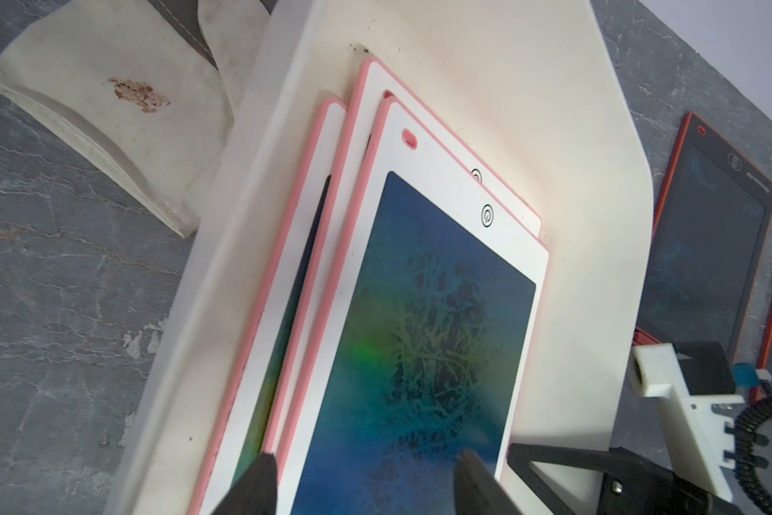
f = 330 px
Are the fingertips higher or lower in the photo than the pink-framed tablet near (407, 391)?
Lower.

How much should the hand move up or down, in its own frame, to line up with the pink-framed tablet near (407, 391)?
0.033 metres down.

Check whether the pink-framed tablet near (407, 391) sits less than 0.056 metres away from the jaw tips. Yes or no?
No.

